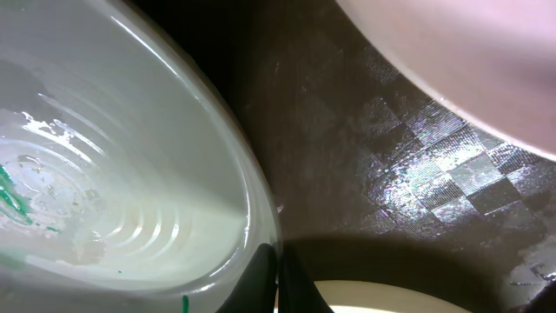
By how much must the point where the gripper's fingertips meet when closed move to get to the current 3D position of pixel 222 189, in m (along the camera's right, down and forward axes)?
(-0.021, -0.021, 0.017)

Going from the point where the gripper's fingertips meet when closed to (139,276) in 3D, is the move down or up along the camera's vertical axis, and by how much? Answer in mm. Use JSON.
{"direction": "down", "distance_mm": 28}

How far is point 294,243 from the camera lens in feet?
0.411

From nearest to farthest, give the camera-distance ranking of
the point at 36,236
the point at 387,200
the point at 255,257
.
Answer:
the point at 255,257
the point at 387,200
the point at 36,236

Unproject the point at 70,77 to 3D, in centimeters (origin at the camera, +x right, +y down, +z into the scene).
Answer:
(-7.2, -2.7, 9.9)

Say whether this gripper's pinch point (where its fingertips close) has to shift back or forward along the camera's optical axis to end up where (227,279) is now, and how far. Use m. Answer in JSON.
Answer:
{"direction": "forward", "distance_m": 0.039}

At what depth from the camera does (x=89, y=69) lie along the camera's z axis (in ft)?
0.316

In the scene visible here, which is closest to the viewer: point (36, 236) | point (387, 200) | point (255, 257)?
point (255, 257)

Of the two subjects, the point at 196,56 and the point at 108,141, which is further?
the point at 108,141

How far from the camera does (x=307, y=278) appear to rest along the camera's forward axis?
69mm

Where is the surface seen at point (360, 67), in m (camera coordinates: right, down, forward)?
(0.024, -0.025, 0.081)

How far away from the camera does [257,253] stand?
0.084 m

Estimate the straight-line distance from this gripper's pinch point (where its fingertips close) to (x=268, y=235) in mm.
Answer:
21

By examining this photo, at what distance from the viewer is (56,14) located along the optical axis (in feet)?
0.281

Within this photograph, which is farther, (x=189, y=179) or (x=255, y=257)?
(x=189, y=179)

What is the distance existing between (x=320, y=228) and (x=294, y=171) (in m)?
0.030

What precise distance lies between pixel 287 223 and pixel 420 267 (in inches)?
2.43

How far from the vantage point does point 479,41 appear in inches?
2.39

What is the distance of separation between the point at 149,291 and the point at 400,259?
12.5 cm

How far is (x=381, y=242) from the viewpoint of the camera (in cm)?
11.8

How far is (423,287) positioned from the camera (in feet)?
0.423

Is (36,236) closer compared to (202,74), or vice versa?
(202,74)

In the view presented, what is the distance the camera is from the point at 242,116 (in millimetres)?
94

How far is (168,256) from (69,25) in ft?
0.338

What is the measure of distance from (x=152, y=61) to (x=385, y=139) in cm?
8.0

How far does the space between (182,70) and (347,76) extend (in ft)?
0.171

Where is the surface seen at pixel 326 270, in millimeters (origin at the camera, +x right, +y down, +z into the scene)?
(24, 54, 132)
